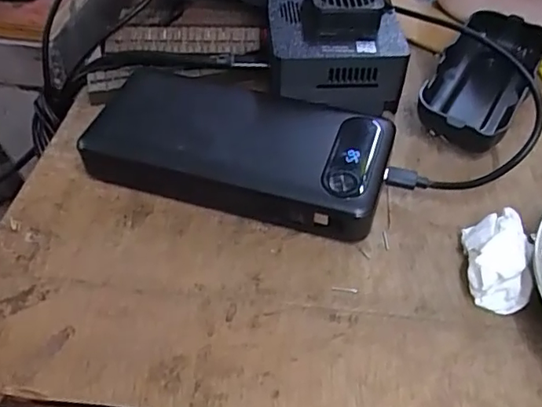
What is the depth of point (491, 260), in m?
0.249
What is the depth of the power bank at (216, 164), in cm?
30.1
